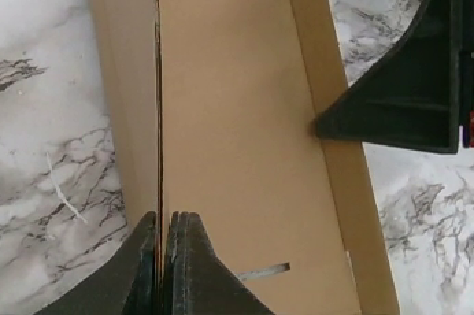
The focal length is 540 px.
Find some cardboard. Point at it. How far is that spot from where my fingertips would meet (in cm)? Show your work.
Where the fingertips would meet: at (170, 224), depth ≈ 14.9 cm
Cardboard: at (221, 58), depth ≈ 32.7 cm
Forward = object depth − fingertip depth = 32.7 − 14.9 = 17.8 cm
Right of the fingertips ≈ 2.2 cm
Down from the fingertips ≈ -7.9 cm
Total distance = √(forward² + right² + down²) = √(17.8² + 2.2² + (-7.9)²) = 19.6 cm
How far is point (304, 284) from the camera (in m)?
0.318
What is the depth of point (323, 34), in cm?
33.7
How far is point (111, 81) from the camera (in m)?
0.305
